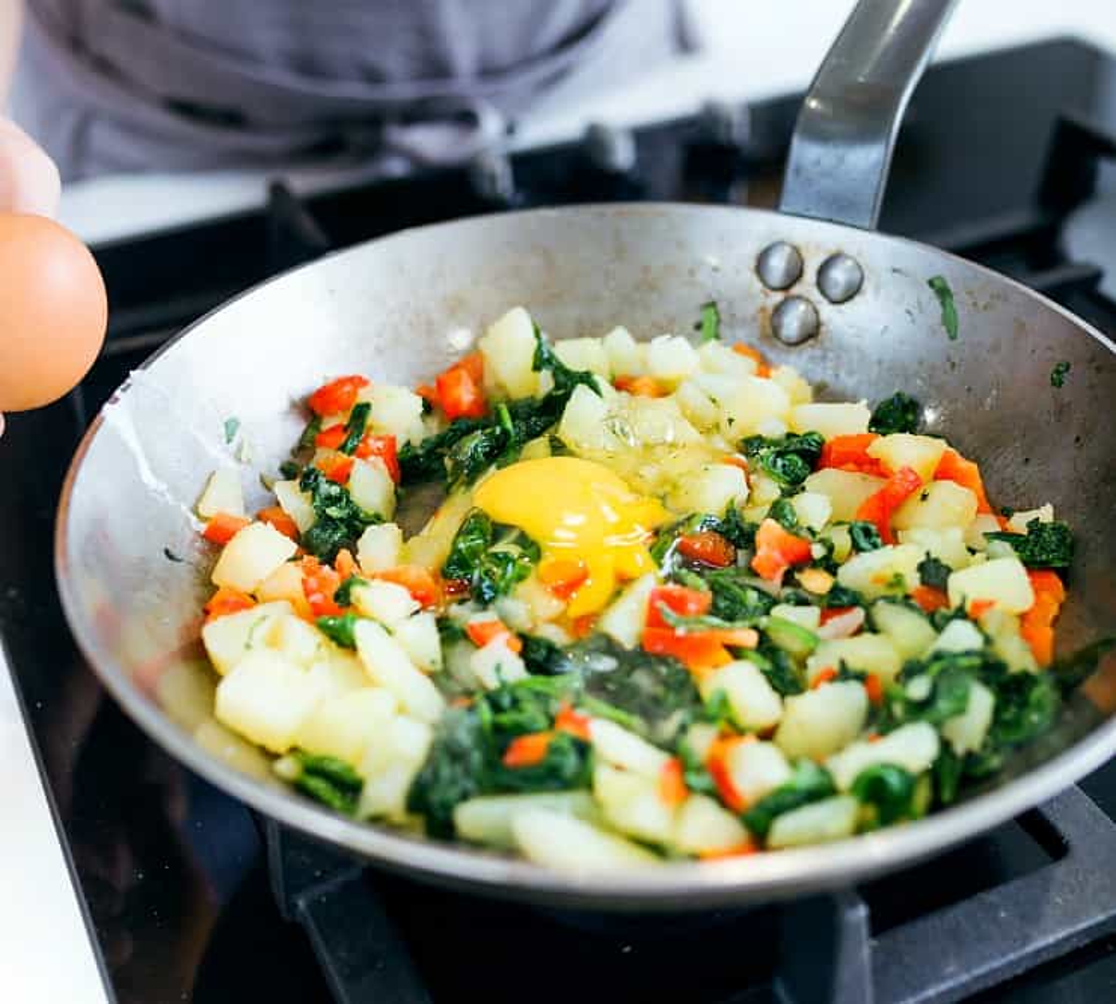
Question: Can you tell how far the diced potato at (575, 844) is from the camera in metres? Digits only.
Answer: 0.407

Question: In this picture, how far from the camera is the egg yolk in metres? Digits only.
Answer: 0.505

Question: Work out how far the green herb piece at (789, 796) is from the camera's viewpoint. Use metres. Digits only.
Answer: 0.423

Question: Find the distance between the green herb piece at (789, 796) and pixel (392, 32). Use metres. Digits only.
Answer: 0.363

